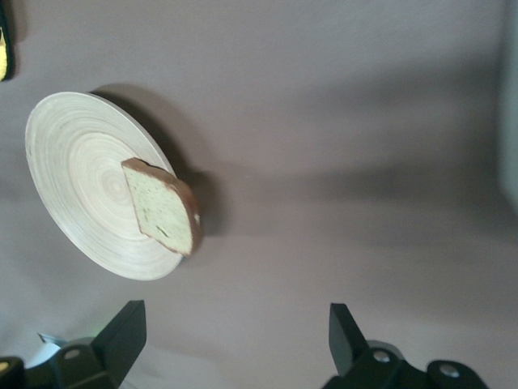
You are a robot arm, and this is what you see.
Without moving the gripper, would the bread need to be moved left to get in line with it?
No.
If the plate at 79,135 were picked up and set down at the bread, which way would it have moved across the image: left or right?
right
The plate at 79,135 is the goal: which vertical direction on screen gets the bread there?
up
Will moving the gripper forward by 10 centimetres overshoot the bread at the fingertips?
No.
